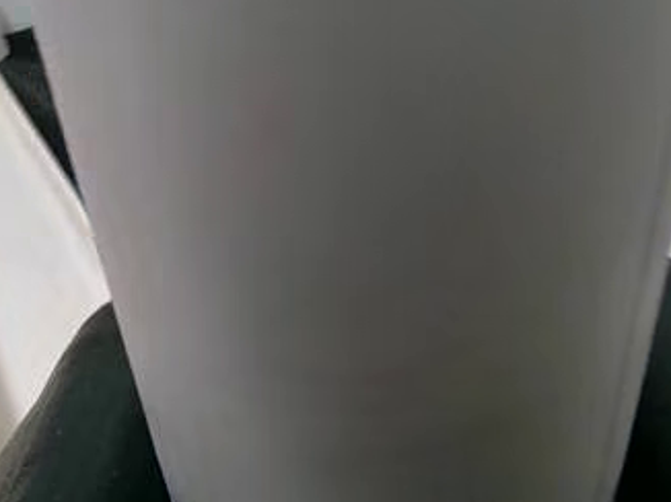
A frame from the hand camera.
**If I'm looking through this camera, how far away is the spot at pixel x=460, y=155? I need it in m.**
0.048m.

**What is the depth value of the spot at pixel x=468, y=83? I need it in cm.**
4.5cm.

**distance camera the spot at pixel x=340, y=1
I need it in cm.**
4.2cm.

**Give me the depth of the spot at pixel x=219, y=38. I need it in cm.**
4.4cm.

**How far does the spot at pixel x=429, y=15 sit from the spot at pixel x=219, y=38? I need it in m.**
0.011m.

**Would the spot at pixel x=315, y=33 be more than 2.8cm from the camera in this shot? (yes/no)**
Yes.

